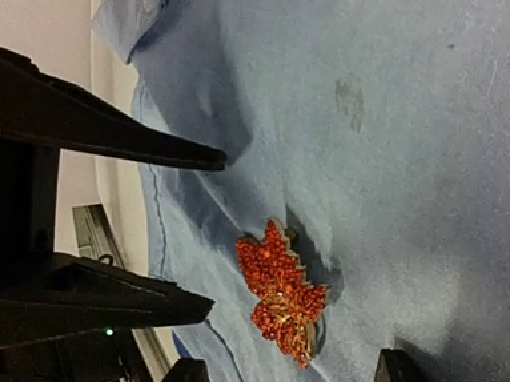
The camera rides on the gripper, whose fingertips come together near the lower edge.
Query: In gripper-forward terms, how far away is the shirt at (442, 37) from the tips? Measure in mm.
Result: 8 mm
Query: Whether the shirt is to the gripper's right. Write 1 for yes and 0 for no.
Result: 1
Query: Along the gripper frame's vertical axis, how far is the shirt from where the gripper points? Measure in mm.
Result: Up 73 mm
